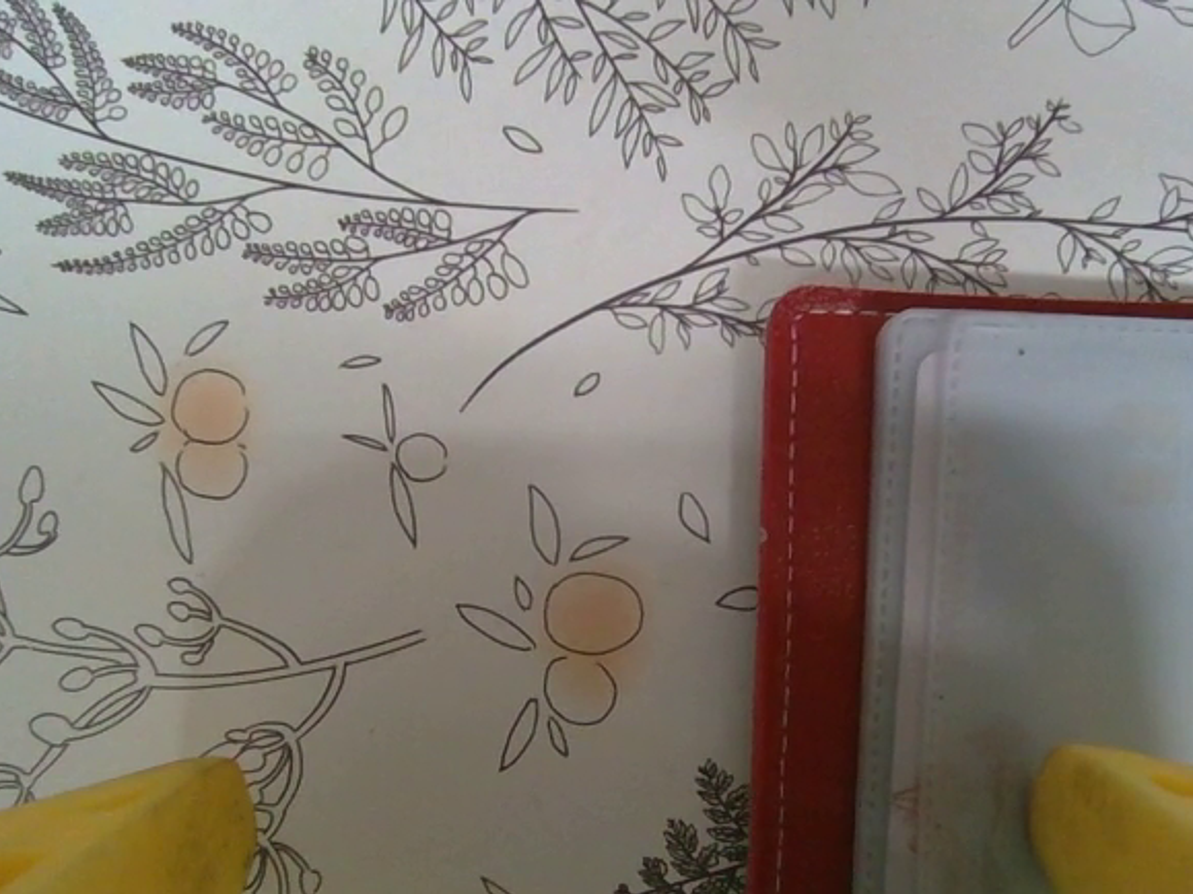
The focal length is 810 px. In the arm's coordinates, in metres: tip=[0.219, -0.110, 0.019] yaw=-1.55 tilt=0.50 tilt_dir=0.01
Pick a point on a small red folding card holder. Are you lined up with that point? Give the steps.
Small red folding card holder: pixel (823, 330)
Spot straight below the gripper: (645, 764)
Error right in the picture ≈ 0.023 m
Error up in the picture ≈ 0.056 m
Picture right, in the arm's axes = (cos(yaw), sin(yaw)) = (cos(-1.55), sin(-1.55)) = (0.021, -1.000)
Picture up, in the arm's axes = (-sin(yaw), cos(yaw)) = (1.000, 0.021)
Move = error right · picture right + error up · picture up = 0.023 · (0.021, -1.000) + 0.056 · (1.000, 0.021) = (0.056, -0.022) m
Goal = tip + move = (0.219, -0.110) + (0.056, -0.022) = (0.275, -0.132) m
Distance to move = √(0.056² + (-0.022)²) = 0.060 m
Lined up (within 0.02 m)? 0.060 ≥ 0.02, so no
